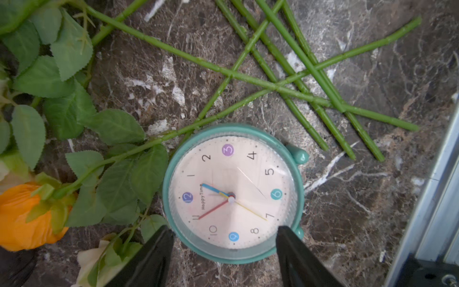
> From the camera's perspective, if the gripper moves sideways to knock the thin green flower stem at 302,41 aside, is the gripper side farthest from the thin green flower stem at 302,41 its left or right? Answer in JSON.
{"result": "left"}
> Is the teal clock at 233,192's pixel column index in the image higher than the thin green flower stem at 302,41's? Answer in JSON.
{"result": "no"}
